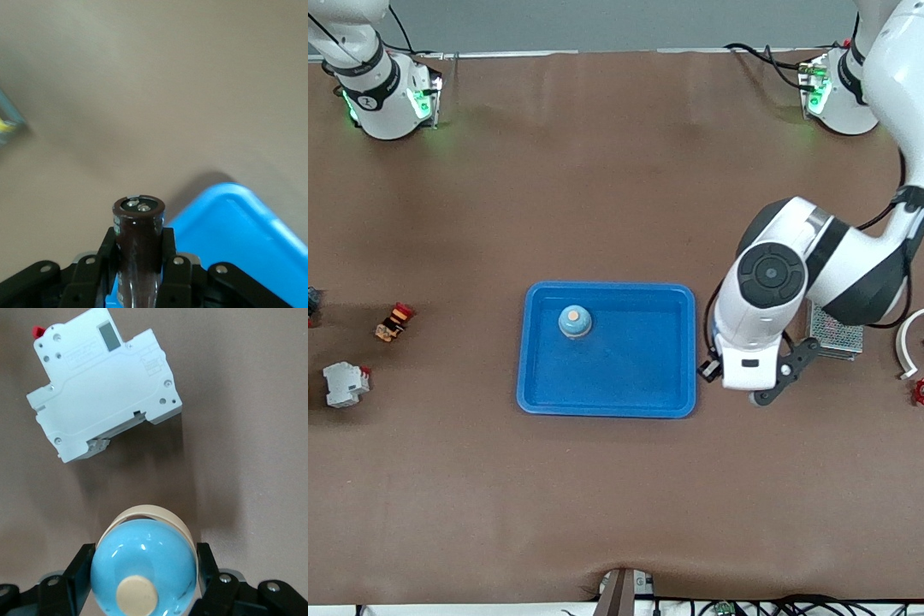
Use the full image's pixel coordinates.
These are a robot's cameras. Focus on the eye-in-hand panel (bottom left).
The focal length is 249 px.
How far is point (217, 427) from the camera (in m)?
0.162
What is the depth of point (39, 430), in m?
0.171
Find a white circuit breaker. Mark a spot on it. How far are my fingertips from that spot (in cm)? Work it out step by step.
Where the fingertips would meet: at (145, 553), depth ~ 16.4 cm
White circuit breaker: at (103, 385), depth ~ 13.1 cm
Ahead = object depth - fingertip depth = 13.1 - 16.4 = -3.3 cm
Right of the fingertips ~ -2.0 cm
Down from the fingertips ~ -10.0 cm
Distance = sqrt(ahead**2 + right**2 + down**2) = sqrt((-3.3)**2 + (-2.0)**2 + (-10.0)**2) = 10.7 cm
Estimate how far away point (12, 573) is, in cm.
18.2
